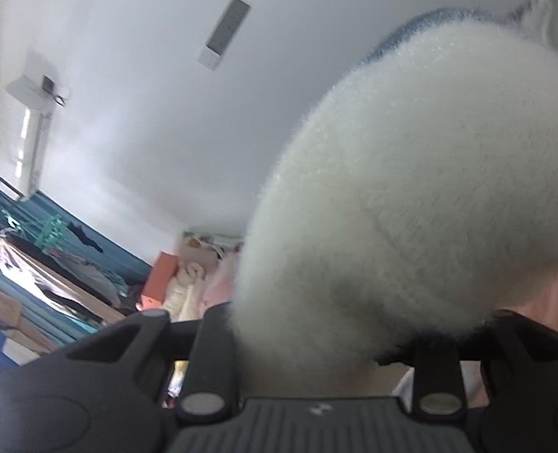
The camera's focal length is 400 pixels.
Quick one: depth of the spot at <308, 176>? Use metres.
Around 0.073 metres.

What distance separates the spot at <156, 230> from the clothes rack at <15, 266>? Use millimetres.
Around 928 millimetres.

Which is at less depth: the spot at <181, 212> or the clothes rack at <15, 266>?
The clothes rack at <15, 266>.

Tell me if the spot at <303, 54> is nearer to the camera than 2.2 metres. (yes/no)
Yes.

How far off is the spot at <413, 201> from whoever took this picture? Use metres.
Around 0.064 metres.

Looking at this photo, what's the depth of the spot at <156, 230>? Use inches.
Around 96.8 inches.

